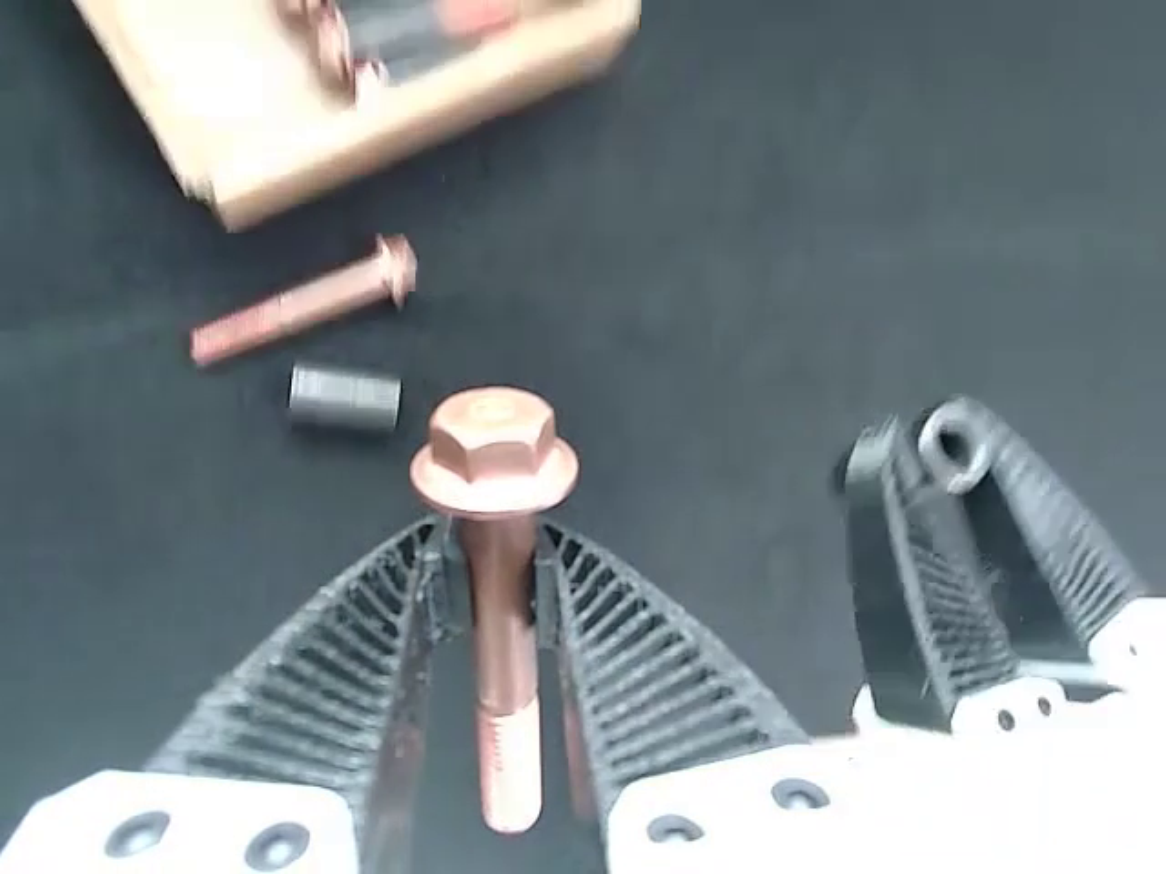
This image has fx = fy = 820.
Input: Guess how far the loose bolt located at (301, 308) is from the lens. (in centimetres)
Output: The loose bolt located at (301, 308) sits about 28 cm away.
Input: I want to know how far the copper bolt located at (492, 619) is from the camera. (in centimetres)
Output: 13 cm or so.
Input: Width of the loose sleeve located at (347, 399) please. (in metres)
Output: About 0.02 m, judging by the image.
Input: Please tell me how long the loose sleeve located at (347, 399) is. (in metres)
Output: That's around 0.04 m.
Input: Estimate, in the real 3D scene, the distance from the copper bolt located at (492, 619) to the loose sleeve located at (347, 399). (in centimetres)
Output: It's about 17 cm.
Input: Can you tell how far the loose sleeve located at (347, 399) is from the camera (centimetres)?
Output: Estimated at 28 cm.
